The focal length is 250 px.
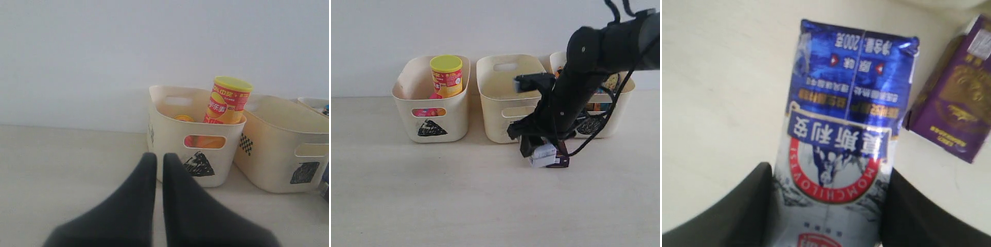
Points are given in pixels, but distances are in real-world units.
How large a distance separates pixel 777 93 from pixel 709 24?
88 mm

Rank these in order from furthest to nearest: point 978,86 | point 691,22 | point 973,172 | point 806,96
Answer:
1. point 691,22
2. point 973,172
3. point 978,86
4. point 806,96

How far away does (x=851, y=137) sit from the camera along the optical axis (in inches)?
3.33

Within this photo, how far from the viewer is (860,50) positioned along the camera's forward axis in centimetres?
8.4

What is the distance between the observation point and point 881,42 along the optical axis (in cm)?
8.4

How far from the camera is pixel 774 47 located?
22.0 cm

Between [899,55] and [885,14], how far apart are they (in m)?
0.132

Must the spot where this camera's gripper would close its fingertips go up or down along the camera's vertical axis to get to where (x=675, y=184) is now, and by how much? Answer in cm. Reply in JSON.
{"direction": "down", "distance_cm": 3.9}

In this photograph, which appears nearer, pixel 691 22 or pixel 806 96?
pixel 806 96

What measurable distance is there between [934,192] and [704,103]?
0.707 feet

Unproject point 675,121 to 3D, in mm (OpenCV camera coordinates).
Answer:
(-143, 8, 244)

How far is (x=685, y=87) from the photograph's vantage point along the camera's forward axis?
0.785 ft

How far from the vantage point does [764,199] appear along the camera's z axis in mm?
99

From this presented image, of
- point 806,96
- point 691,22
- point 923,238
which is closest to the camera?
point 923,238

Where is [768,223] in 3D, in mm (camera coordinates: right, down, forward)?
(-22, 43, 99)

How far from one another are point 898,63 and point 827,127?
32 mm

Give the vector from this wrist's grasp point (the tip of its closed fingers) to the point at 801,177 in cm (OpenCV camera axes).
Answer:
(-0.8, -0.9, -3.3)

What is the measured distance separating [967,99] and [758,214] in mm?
146

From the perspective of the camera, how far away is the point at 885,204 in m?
0.098

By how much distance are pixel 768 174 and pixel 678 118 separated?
0.183 m

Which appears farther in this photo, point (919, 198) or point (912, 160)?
point (912, 160)

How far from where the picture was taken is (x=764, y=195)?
0.100 m

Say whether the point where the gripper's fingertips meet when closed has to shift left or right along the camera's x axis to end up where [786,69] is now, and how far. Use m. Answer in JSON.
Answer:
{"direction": "left", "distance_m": 0.033}

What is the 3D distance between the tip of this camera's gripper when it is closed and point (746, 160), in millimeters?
136

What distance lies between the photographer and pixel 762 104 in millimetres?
227

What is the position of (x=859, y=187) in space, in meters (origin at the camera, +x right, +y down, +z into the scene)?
(0.011, 0.025, 0.086)

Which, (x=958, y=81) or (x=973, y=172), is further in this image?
(x=973, y=172)
